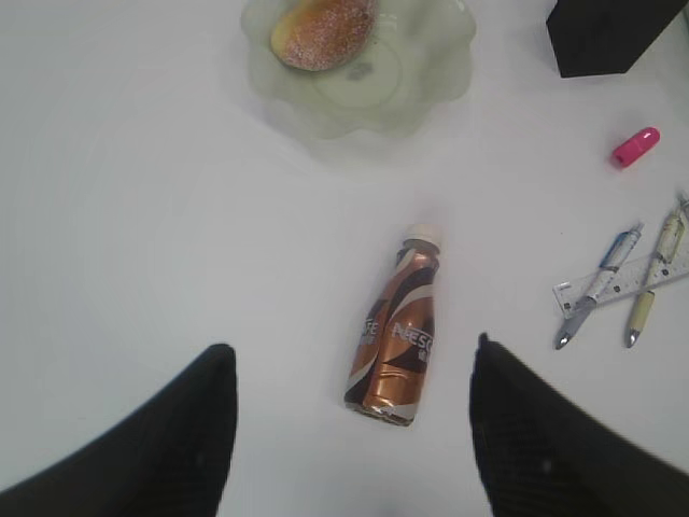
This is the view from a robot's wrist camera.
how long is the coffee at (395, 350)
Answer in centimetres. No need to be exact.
16
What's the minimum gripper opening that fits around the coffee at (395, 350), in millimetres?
54
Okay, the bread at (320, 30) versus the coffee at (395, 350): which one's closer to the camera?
coffee
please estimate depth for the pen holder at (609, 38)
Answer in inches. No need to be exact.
20
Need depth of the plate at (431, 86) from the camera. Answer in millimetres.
513
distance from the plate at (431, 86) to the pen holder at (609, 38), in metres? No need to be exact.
0.17
